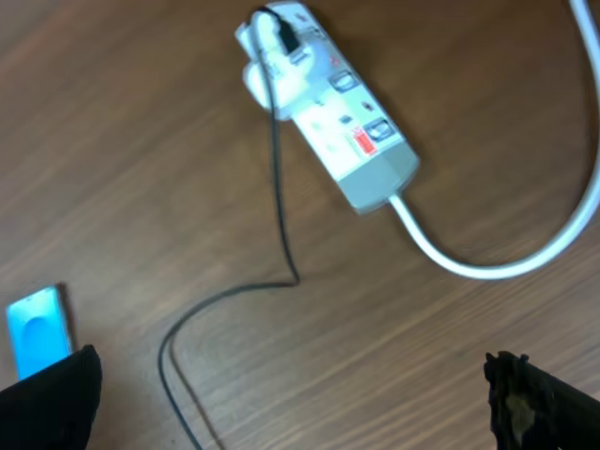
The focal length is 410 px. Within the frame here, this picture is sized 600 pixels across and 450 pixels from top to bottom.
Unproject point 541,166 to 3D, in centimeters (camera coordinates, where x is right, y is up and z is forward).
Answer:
(18.9, 4.5, 31.7)

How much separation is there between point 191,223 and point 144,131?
0.375 ft

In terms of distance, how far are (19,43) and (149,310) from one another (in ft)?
1.220

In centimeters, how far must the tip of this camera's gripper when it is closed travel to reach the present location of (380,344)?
25.1

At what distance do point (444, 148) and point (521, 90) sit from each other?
0.076 m

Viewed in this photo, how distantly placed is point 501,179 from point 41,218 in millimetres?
455

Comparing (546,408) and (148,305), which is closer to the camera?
(546,408)

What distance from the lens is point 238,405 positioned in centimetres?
35.1

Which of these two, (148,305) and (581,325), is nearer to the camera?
(581,325)

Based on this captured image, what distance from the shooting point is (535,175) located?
0.317 m

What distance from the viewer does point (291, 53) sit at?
319mm

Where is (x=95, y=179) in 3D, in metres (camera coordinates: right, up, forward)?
(-0.215, 0.048, 0.423)

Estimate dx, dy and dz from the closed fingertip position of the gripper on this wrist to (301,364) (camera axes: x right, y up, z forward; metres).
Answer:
(0.003, -0.083, 0.247)

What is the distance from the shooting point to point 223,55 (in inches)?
15.97

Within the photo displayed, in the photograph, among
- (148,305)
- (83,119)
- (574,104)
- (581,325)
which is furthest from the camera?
(83,119)

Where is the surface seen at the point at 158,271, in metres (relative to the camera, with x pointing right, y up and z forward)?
(-0.137, -0.045, 0.389)

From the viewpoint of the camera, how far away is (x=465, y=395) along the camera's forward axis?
30.9cm

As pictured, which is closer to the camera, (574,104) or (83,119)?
(574,104)

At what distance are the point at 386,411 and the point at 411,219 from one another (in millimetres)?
154

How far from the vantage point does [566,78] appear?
322 mm

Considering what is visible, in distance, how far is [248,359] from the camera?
1.163 ft

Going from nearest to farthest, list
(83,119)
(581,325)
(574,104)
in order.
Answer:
(581,325) < (574,104) < (83,119)

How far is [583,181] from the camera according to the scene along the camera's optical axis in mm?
309

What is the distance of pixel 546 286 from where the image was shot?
1.003 ft

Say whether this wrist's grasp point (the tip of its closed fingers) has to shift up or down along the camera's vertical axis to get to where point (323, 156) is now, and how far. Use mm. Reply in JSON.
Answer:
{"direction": "up", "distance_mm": 91}

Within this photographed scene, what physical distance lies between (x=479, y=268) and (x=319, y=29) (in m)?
0.245

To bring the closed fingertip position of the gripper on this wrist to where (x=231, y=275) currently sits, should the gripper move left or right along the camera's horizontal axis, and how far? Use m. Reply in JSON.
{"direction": "left", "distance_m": 0.061}
